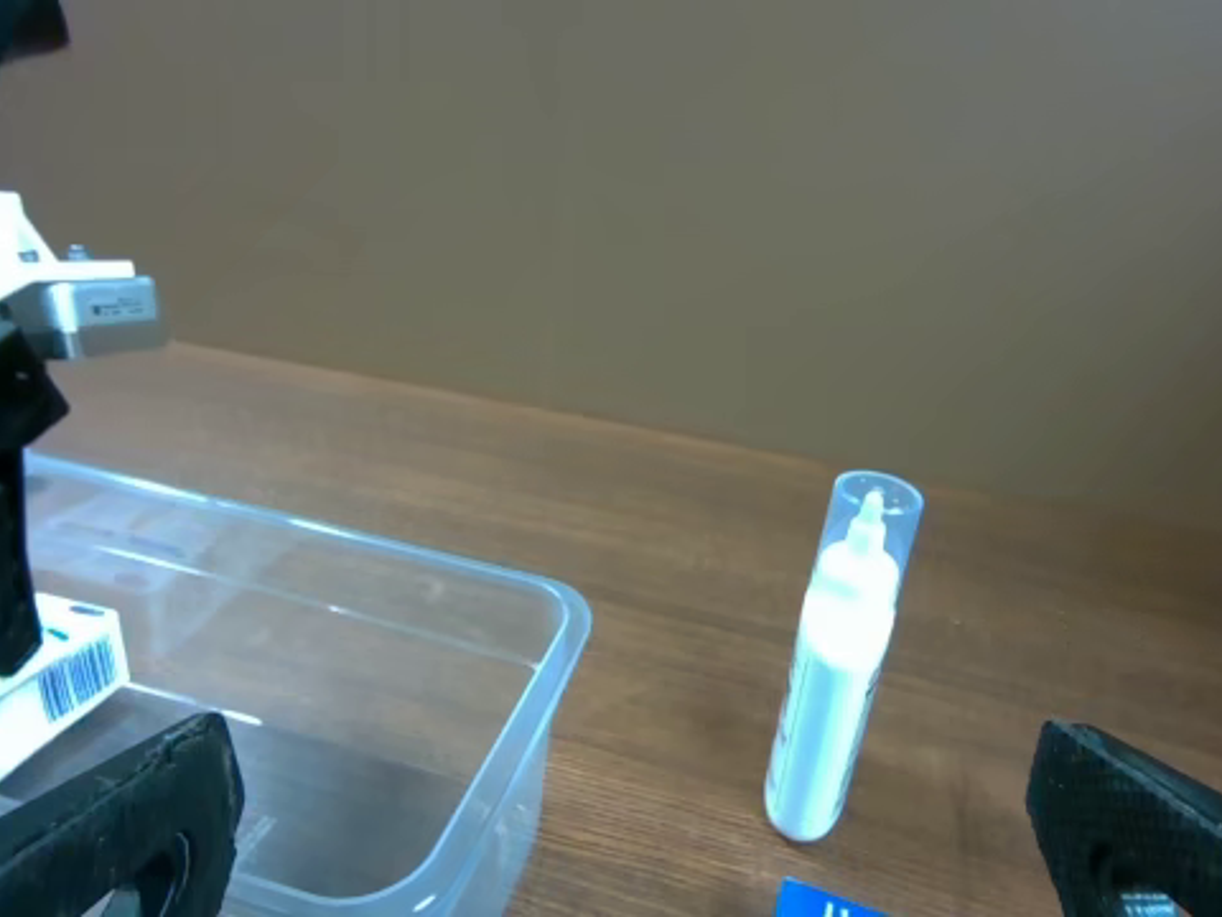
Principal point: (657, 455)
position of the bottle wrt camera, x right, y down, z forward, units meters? (0.070, 0.023, 0.268)
